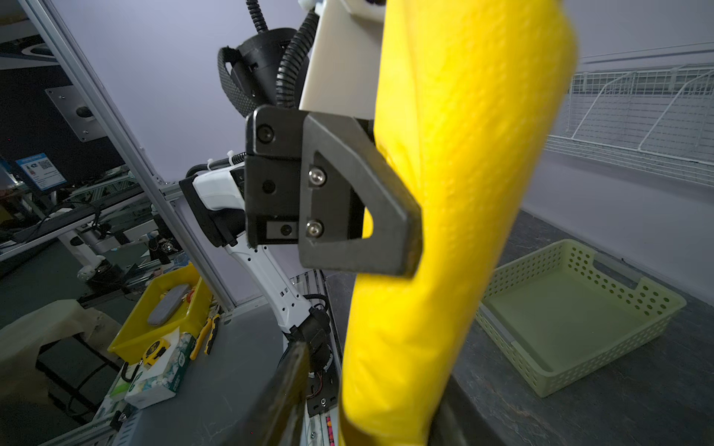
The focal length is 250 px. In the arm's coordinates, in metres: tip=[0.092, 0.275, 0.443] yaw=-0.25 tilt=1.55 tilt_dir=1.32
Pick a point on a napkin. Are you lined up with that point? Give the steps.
Napkin: at (463, 173)
Spot straight below the gripper: (357, 357)
Offset right in the image ~ 0.036 m
Offset up in the image ~ -0.016 m, ignoring height (the point only appears above the landing spot because of the viewpoint)
Image right, in the arm's axes = (cos(yaw), sin(yaw)) = (cos(-0.25), sin(-0.25)) = (0.969, -0.247)
Image up, in the arm's axes = (-sin(yaw), cos(yaw)) = (0.247, 0.969)
Move = offset right * image right + offset up * image up = 0.036 * (0.969, -0.247) + (-0.016) * (0.247, 0.969) = (0.031, -0.024) m
New position = tip + move = (0.092, 0.275) + (0.031, -0.024) = (0.123, 0.251) m
Distance to move = sqrt(0.031**2 + (-0.024)**2) = 0.039 m
Lined up (within 0.02 m)? 0.039 >= 0.02, so no
